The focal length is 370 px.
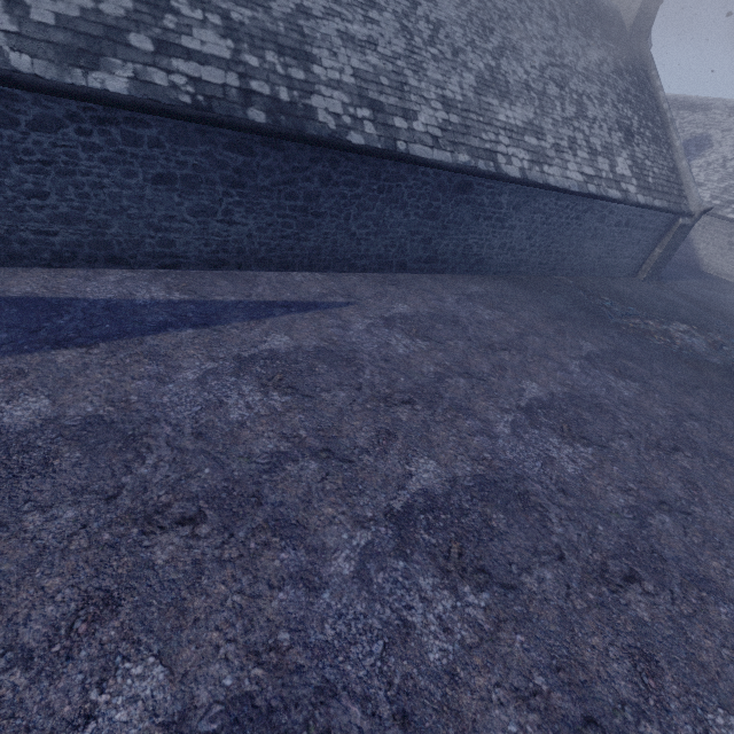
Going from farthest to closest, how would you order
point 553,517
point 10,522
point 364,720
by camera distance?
point 553,517
point 10,522
point 364,720

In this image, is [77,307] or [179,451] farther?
[77,307]

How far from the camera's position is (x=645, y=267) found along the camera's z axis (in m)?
16.1

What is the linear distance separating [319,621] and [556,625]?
224 cm

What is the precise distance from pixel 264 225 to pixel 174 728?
25.7ft

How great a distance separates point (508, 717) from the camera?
2822 millimetres

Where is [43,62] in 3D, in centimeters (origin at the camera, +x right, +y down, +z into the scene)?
(-465, -437, 526)

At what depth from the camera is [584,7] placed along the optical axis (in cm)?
1395

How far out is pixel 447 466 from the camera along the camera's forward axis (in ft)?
15.8

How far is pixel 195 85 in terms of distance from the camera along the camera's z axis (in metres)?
6.27

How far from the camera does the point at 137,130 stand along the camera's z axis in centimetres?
612

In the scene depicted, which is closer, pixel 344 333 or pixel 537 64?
pixel 344 333

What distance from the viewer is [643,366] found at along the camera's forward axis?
8.71 meters

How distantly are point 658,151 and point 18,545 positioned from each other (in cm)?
2119

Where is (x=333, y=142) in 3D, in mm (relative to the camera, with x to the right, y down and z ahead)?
(-683, -4525, 7406)

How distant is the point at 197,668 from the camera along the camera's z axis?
8.78 ft

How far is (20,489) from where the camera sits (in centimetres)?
343

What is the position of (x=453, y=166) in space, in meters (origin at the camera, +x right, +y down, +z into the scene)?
(2.11, -4.87, 8.94)

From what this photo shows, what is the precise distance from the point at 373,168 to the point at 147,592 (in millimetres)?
8454

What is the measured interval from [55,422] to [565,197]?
13.6 m

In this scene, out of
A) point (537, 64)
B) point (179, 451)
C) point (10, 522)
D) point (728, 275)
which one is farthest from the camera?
point (728, 275)

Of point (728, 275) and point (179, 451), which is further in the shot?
point (728, 275)

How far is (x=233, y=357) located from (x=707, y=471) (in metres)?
7.75
